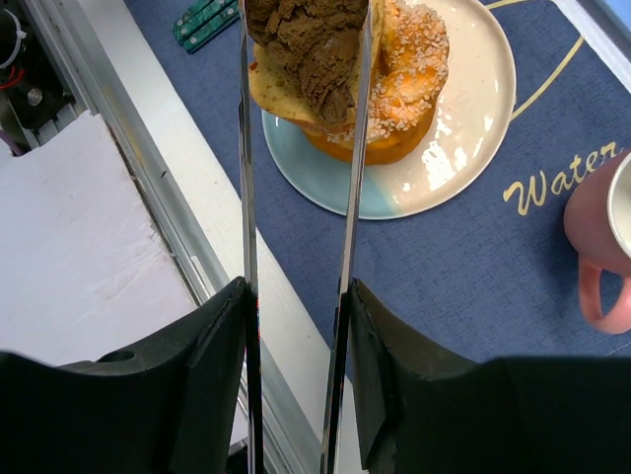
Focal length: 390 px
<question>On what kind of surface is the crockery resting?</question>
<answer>It is resting on a dark blue mat or cloth with pale yellow lettering and lines.</answer>
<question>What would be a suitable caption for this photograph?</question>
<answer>A gripper reaches over a sesame-topped bun on a plate, with a pink mug nearby.</answer>
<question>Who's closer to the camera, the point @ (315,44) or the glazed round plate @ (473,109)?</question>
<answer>The point @ (315,44).</answer>
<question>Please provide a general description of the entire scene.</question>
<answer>A gripper with two slender metallic fingers reaches over a two-toned plate holding a sesame-topped bun, with a lumpy brown item at the upper edge of the view. A pink mug stands to the right on a dark blue printed surface. To the left are a pale rail or frame, a blank white sheet or panel, and part of some dark equipment.</answer>
